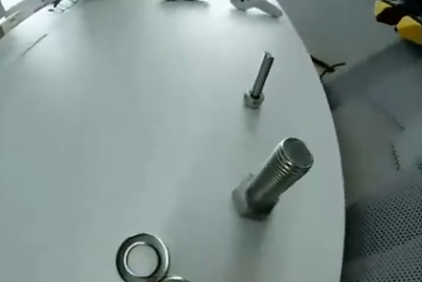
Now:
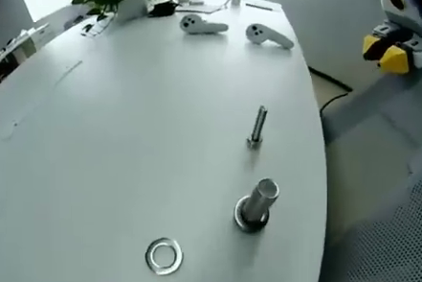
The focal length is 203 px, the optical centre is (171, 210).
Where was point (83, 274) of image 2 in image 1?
out of view
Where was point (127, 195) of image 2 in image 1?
[90, 174]
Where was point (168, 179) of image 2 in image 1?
[144, 150]
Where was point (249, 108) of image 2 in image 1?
[241, 68]
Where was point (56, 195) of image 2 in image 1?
[8, 183]
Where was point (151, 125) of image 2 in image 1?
[121, 87]
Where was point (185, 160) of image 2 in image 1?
[165, 125]
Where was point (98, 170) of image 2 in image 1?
[54, 146]
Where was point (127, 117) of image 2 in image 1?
[93, 82]
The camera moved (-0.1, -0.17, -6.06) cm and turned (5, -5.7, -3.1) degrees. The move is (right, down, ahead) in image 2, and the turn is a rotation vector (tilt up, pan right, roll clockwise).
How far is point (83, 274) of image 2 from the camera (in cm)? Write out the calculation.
Same point in image 1: out of view, so can't triangulate
Depth: about 20.2 cm
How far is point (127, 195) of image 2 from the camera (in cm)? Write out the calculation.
Same point in image 1: (90, 174)
Lens distortion: too large to triangulate
Depth: about 23.2 cm
